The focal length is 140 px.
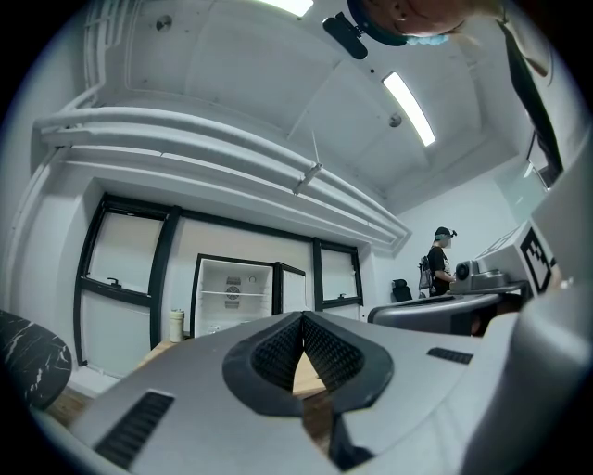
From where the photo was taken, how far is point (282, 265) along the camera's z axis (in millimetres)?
759

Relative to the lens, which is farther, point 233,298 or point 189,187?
point 189,187

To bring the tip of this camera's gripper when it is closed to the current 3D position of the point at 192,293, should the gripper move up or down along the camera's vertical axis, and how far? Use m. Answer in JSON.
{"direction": "down", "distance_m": 0.193}

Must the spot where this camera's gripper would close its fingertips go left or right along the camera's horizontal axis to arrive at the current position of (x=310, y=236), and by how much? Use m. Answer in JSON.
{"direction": "right", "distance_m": 0.155}

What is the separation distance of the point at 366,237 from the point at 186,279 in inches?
95.54

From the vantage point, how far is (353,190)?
1327mm

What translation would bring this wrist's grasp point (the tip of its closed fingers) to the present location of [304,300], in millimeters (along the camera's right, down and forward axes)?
(34, 394, 875)

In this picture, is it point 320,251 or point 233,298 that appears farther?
point 320,251

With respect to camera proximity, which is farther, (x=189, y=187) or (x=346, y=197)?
(x=346, y=197)

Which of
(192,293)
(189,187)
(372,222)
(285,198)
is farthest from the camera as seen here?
(372,222)

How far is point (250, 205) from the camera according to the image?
49.67 inches

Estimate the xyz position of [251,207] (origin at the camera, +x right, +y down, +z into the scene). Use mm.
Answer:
(-443, -305, 1259)

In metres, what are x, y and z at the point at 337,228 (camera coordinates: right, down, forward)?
(0.528, -0.149, 1.844)

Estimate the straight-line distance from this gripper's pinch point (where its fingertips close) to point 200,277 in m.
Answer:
0.685

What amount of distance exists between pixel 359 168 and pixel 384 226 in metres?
1.224

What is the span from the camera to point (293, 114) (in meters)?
1.497

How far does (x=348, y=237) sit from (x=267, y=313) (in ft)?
5.189

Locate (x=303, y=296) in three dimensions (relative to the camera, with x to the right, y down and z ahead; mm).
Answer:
(35, 415, 979)

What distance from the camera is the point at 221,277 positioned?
0.789 metres

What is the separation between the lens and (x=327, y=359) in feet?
0.231

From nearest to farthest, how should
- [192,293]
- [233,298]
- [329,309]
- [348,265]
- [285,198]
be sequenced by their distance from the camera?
1. [192,293]
2. [233,298]
3. [285,198]
4. [329,309]
5. [348,265]

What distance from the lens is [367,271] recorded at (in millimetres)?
2069

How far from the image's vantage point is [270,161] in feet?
3.518

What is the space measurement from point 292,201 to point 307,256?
0.734m

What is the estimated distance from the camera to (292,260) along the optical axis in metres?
1.684

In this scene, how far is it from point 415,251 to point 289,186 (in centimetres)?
259.4

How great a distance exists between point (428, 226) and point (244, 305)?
3.080 metres
